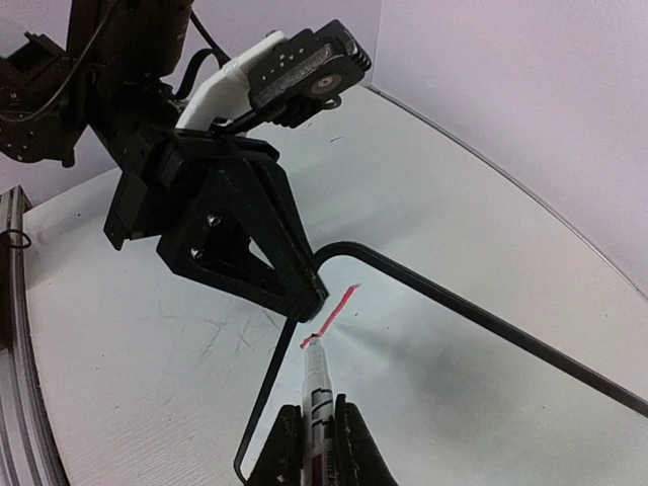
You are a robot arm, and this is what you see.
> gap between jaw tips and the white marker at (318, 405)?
0.3 inches
